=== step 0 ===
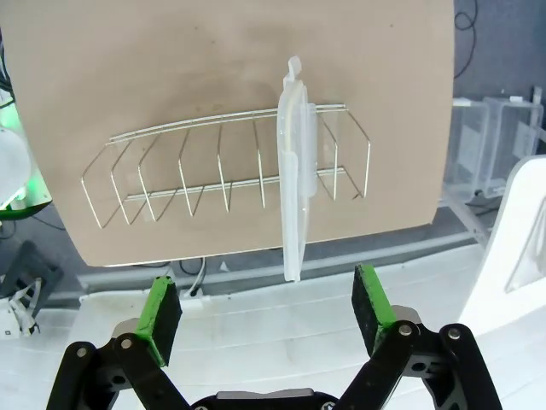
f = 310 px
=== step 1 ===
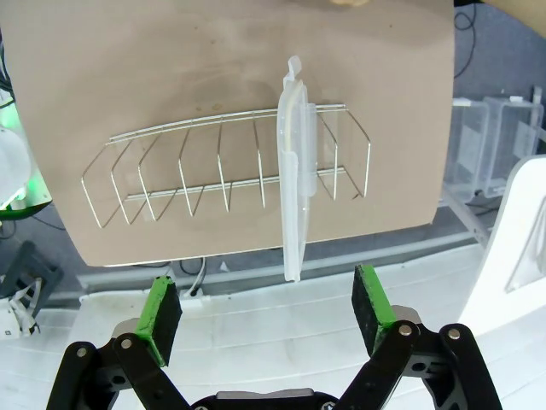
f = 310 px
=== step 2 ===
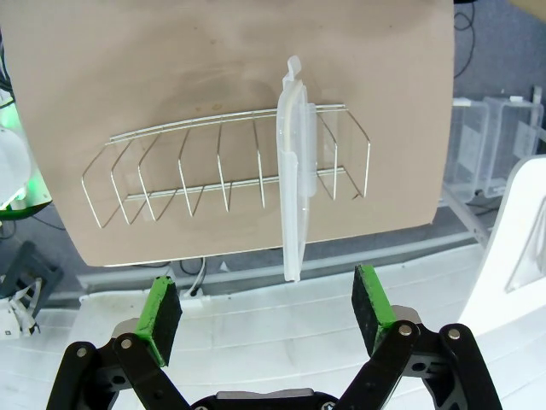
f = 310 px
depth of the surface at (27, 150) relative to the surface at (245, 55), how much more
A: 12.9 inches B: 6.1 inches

B: 6.1 inches

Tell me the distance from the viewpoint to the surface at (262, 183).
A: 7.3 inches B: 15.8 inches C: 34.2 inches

B: 15.8 inches

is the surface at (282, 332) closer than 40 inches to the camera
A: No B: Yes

A: No

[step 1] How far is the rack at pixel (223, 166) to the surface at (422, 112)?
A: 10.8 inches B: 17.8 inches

A: 10.8 inches

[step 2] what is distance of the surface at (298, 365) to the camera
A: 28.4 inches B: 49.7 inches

B: 49.7 inches

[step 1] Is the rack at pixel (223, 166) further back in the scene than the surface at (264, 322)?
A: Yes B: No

B: No

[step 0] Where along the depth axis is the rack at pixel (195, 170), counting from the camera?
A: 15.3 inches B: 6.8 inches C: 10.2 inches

A: 15.3 inches

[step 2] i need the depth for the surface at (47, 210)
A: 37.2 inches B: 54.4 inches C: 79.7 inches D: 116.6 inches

B: 54.4 inches

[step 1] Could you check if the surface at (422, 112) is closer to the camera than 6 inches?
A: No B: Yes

A: No

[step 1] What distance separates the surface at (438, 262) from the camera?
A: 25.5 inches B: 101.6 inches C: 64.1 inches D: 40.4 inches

C: 64.1 inches

